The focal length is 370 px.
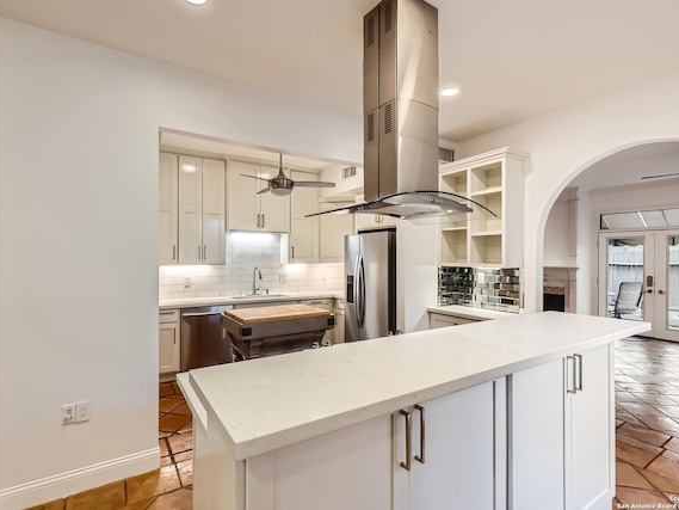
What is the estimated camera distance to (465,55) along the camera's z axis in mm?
2309

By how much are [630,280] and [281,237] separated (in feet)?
20.0

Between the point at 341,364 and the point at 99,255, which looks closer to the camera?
the point at 341,364

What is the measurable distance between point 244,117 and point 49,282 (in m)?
1.64

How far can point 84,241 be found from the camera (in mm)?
2141

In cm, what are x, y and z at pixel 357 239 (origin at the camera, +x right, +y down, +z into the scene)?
(21, -18, 436)

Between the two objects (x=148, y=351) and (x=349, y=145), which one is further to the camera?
(x=349, y=145)

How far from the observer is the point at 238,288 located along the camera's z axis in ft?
16.4

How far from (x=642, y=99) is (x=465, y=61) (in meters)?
1.40

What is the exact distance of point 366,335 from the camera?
4.17 m

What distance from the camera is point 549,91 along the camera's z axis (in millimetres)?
2815

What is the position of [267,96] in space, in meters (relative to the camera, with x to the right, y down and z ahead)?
(-0.55, -1.23, 2.82)

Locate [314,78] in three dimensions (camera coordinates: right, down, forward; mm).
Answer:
(-179, -1258, 2603)

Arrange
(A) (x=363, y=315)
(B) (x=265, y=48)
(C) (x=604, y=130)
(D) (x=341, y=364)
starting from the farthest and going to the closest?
1. (A) (x=363, y=315)
2. (C) (x=604, y=130)
3. (B) (x=265, y=48)
4. (D) (x=341, y=364)

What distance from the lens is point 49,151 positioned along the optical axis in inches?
80.9

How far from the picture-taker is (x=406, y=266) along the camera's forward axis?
3.73 meters

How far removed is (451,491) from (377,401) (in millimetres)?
562

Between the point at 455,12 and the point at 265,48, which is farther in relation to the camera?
the point at 265,48

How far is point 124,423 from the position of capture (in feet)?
7.36

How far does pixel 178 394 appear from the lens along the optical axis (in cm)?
374

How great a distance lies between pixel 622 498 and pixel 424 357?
1649 millimetres

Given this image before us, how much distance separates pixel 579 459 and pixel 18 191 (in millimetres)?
3238

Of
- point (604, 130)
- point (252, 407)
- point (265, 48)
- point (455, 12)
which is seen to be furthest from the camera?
point (604, 130)
